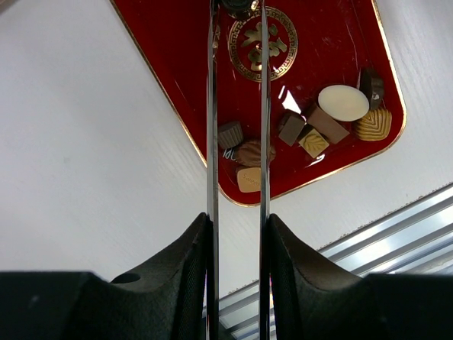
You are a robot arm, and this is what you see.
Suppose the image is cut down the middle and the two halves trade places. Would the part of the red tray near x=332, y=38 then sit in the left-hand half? yes
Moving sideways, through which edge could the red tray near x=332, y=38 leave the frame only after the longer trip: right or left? left
